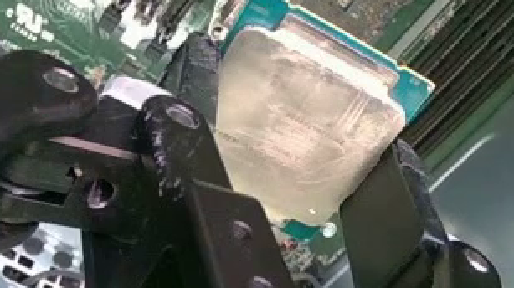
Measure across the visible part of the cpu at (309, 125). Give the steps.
Real span ≈ 4.1 cm
Endpoints: (218, 73), (373, 163)
Span in pixels = √((373 − 218)² + (163 − 73)²) = 179 px
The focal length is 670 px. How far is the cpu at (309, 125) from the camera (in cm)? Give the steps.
Distance = focal length × real span ÷ span in pixels = 670 × 4.1 ÷ 179 = 15.3 cm
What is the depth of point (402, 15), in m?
0.265
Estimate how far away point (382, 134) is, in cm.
14.7
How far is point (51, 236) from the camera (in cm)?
34.2
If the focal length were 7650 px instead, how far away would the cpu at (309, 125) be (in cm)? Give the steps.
Distance = focal length × real span ÷ span in pixels = 7650 × 4.1 ÷ 179 = 175.2 cm
